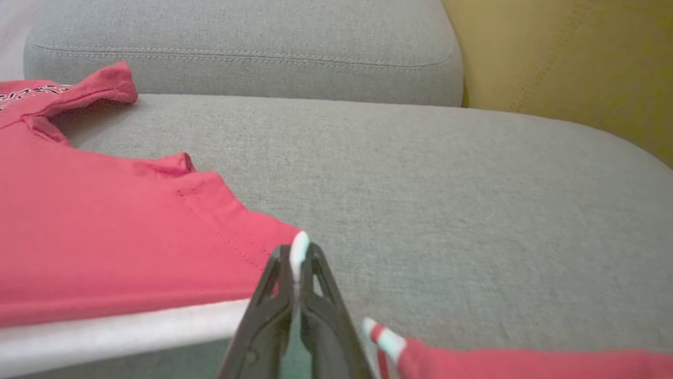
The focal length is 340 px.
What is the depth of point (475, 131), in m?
0.263
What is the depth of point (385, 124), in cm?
26.2
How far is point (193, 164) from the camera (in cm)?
21.1
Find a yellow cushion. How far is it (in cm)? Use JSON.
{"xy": [572, 37], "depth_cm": 31.2}
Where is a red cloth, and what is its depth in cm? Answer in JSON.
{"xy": [24, 227], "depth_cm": 15.3}
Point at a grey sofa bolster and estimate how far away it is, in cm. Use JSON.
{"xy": [245, 22], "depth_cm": 37.5}
